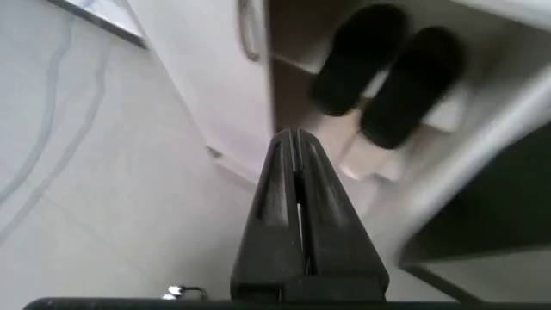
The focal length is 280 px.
Input: Does the spot at (71, 138) fall at a range of less than 2 metres from the camera?
Output: yes
Input: camera to the spot at (393, 44) distance pls
Output: approx. 0.511 metres
Input: Distance to the spot at (43, 54) exceeds distance to the spot at (225, 65) by how much?
Output: approx. 0.939 metres
Input: Say how far the spot at (225, 65) is from the spot at (163, 184).
Output: approx. 0.782 metres
